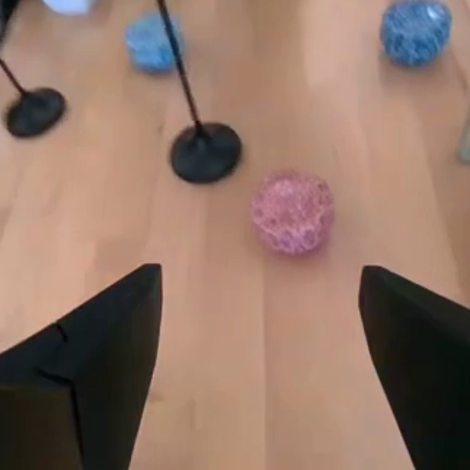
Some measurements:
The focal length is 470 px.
Query: Still short of the blue patterned bowl at (144, 35) after the jaws advance 200 mm straight ahead? Return a boolean.
Result: true
Query: Estimate the sideways and vertical offset of the patterned ball at (416, 18) from the gripper's line of sight. (Unit: millimeters)
Result: Slide 167 mm right and 64 mm up.
Query: How far left or right should I steer the arm to line up with the blue patterned bowl at (144, 35)? (Unit: millimeters)
Result: Roughly 92 mm left for the blue patterned bowl at (144, 35).
Query: Based on the wrist camera, what up or down move of the end effector aligns it with the blue patterned bowl at (144, 35)? (Unit: millimeters)
Result: It's 48 mm up.
